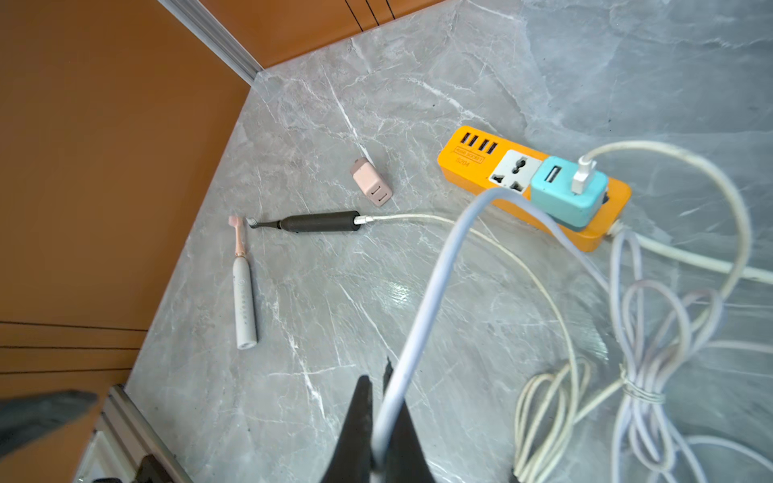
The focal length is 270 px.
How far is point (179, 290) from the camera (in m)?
0.530
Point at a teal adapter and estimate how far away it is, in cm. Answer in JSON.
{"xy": [573, 208], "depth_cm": 18.0}
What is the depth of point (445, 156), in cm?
28.8
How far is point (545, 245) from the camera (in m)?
0.242
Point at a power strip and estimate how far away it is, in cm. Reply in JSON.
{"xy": [481, 162], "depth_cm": 26.5}
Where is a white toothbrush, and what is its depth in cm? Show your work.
Pixel: (242, 282)
Opposite edges: (238, 216), (247, 348)
Span in pixels = sqrt((247 - 238)**2 + (348 - 216)**2) = 132 px
Physical span ~ 21.9 cm
Distance from the camera = focal length * physical span / span in pixels = 270 * 21.9 / 132 = 44.8 cm
